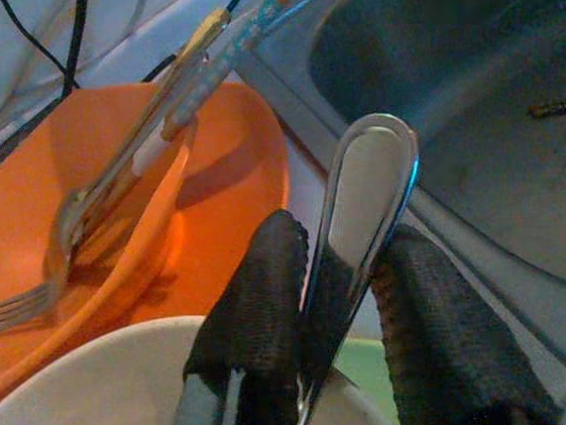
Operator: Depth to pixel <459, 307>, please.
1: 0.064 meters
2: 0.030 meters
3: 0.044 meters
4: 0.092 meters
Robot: 1: 0.064 meters
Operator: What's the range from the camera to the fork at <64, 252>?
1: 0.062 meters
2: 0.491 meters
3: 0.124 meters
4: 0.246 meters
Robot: 4: 0.246 meters
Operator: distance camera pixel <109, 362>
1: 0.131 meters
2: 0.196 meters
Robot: 1: 0.131 meters
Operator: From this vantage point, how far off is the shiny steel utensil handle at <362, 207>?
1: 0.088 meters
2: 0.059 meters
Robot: 1: 0.088 meters
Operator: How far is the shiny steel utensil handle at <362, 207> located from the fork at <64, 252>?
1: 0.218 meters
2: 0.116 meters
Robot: 1: 0.218 meters
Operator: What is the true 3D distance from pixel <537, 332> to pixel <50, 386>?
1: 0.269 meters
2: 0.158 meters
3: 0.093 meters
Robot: 2: 0.158 meters
